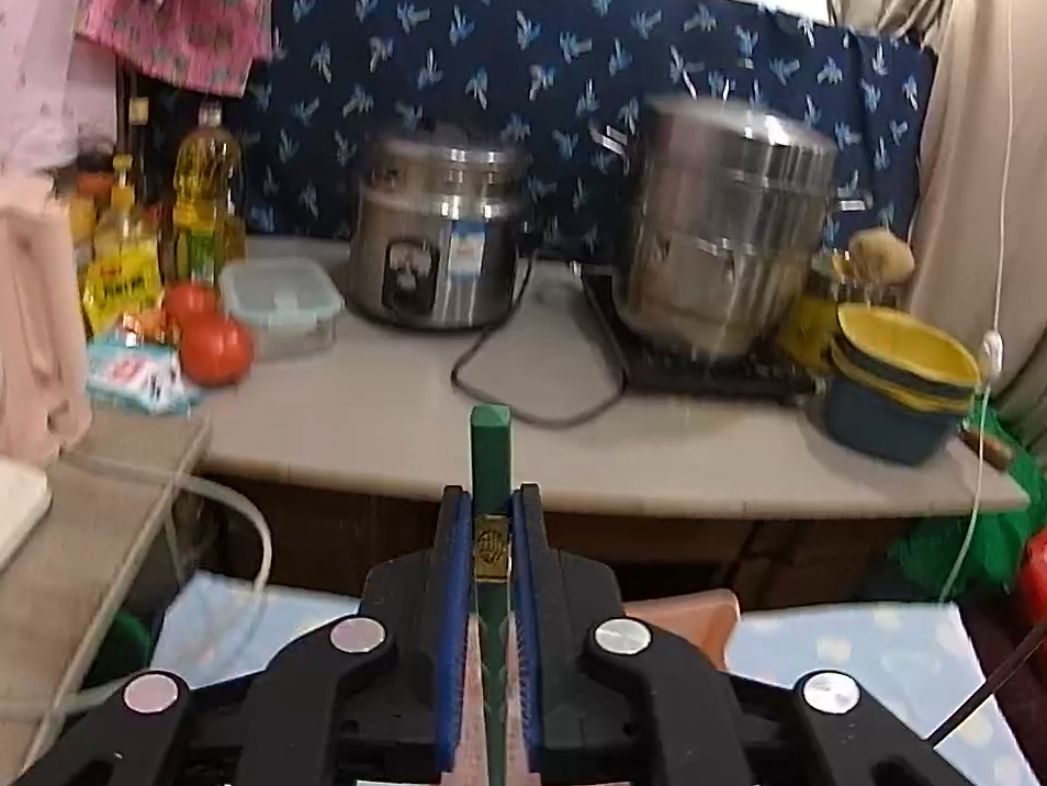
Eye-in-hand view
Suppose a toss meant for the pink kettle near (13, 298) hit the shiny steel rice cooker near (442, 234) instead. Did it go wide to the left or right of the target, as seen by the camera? right
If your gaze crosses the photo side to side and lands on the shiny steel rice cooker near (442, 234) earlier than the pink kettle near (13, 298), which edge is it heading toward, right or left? left
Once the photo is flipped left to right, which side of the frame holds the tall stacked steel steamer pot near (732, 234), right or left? left
